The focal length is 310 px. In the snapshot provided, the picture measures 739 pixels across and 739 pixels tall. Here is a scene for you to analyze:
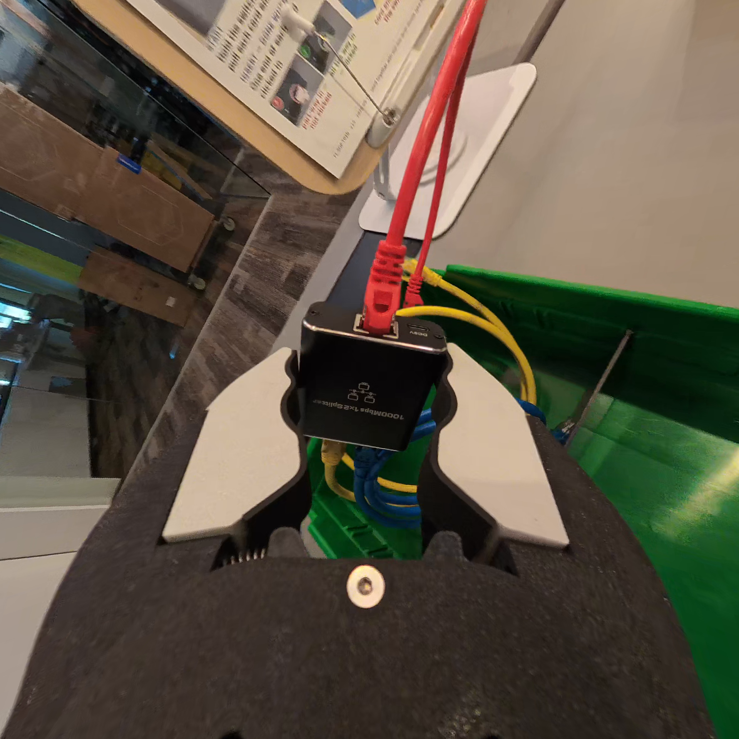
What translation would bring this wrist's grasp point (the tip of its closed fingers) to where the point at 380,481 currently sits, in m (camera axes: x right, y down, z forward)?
(0.010, 0.090, 0.082)

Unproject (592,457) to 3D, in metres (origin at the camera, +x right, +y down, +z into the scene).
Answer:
(0.155, 0.062, 0.216)

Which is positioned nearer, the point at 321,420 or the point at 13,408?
the point at 321,420

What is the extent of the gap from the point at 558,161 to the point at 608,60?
0.355 ft

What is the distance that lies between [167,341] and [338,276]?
3266 mm

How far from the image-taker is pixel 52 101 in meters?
3.028

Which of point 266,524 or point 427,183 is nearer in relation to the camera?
point 266,524

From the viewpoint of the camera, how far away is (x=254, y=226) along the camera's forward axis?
8.269 feet

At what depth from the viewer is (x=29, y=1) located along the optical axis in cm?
257.5

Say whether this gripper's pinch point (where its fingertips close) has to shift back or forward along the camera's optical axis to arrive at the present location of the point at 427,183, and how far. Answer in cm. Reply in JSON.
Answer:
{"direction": "forward", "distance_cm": 24.8}

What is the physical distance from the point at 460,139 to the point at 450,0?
0.498 feet

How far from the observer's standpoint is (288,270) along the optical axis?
1.992m

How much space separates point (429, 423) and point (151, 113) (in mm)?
4789

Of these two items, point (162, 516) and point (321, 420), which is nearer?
point (162, 516)

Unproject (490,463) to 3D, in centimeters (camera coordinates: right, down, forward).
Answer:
(2.9, 2.3, 7.5)

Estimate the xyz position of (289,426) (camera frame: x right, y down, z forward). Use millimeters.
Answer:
(-22, 16, 85)

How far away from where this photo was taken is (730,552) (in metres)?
0.168

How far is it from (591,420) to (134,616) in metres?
0.262

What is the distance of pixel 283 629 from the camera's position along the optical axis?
0.146ft

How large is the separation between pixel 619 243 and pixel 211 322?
272.0cm

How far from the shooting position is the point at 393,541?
24.2 centimetres

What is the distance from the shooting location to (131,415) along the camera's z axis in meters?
3.083

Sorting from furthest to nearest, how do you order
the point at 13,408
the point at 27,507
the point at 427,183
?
1. the point at 13,408
2. the point at 27,507
3. the point at 427,183

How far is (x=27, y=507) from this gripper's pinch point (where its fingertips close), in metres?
3.226

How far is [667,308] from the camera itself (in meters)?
0.138

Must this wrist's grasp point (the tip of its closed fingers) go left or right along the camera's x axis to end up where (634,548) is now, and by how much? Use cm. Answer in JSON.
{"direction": "right", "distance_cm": 5.2}

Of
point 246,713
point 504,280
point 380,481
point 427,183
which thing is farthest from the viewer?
point 427,183
